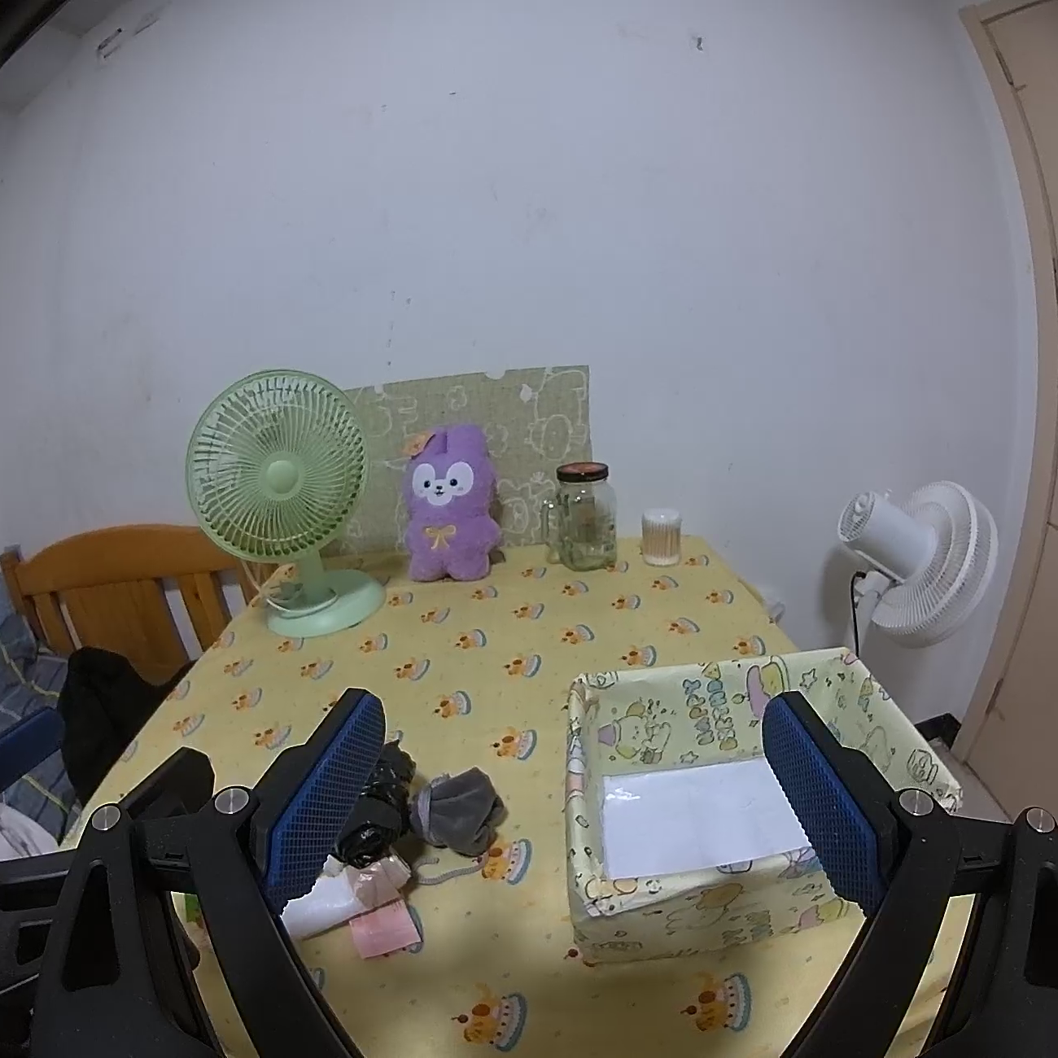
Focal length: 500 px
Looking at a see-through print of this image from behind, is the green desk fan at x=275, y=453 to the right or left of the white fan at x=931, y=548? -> Right.
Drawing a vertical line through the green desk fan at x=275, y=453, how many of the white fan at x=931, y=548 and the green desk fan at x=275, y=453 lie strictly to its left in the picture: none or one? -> None.
